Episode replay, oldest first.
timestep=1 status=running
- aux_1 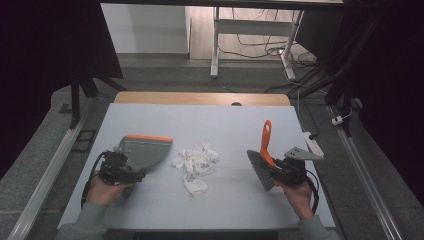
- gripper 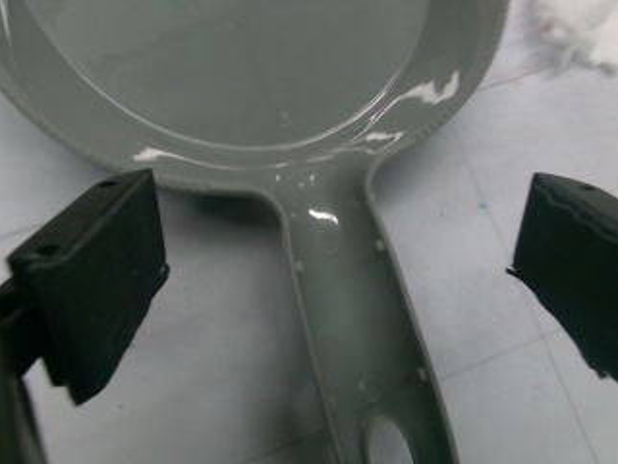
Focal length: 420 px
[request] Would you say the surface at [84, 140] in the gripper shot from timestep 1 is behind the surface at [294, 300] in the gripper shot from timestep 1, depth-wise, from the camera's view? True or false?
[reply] False
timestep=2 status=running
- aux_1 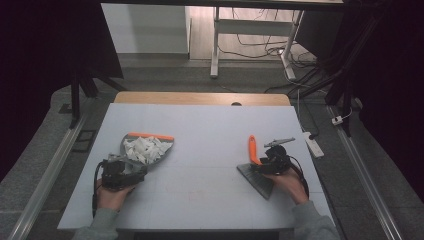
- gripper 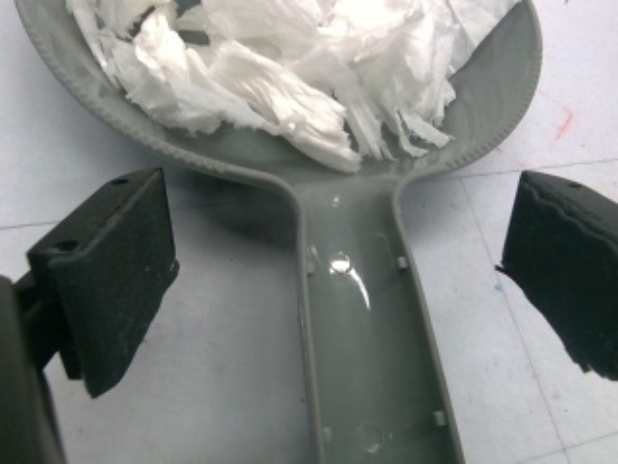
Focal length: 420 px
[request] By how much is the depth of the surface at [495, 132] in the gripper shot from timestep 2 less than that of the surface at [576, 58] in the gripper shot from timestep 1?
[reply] 3.6 cm
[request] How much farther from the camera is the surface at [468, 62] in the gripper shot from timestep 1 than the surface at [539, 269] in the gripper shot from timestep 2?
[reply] 5.1 cm
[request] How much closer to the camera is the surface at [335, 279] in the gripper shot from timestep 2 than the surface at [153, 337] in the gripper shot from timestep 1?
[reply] 4.3 cm
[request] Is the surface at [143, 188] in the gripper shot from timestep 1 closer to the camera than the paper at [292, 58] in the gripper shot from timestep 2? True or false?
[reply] True
